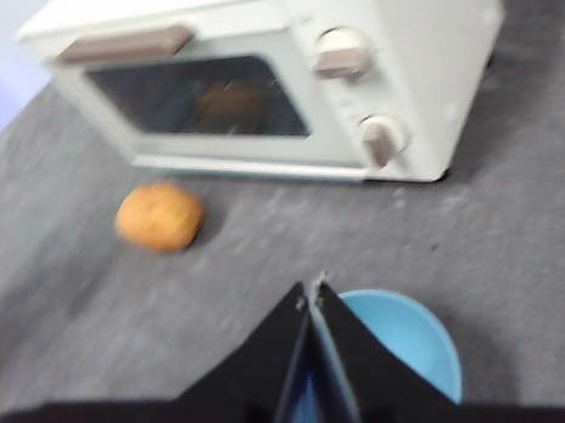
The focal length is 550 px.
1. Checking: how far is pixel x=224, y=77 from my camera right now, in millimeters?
423 mm.
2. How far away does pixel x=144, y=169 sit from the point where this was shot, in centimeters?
65.0 cm.
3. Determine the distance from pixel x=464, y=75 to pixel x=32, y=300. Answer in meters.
0.470 m.
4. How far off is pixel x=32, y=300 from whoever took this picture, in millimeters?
579 mm.
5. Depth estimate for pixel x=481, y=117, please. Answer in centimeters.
46.8 cm.
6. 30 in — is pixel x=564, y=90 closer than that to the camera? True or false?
True.
